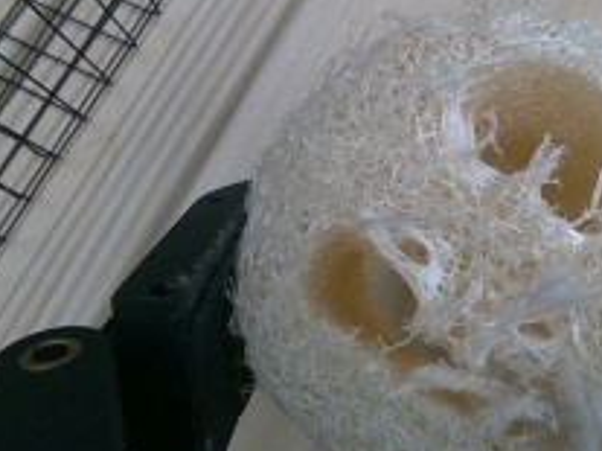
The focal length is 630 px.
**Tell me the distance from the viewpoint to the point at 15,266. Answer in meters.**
0.19 meters.

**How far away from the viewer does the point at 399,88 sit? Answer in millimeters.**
65 millimeters.

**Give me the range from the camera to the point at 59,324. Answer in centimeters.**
19 centimeters.

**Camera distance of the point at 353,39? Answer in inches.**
8 inches.

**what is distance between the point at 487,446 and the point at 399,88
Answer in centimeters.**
4 centimeters.

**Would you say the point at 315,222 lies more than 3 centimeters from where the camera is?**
Yes.

